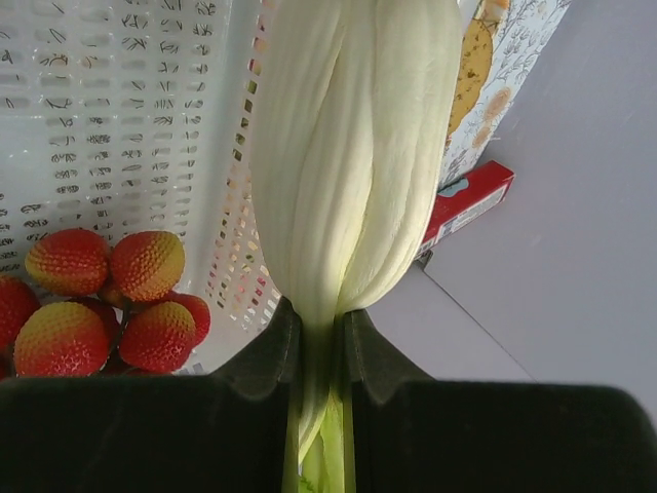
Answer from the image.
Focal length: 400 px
**Point to the pale white-green leafy vegetable.**
(349, 143)

**Does the point at (628, 289) appear deeper in the image than the point at (424, 140)?**
Yep

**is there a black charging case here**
Nope

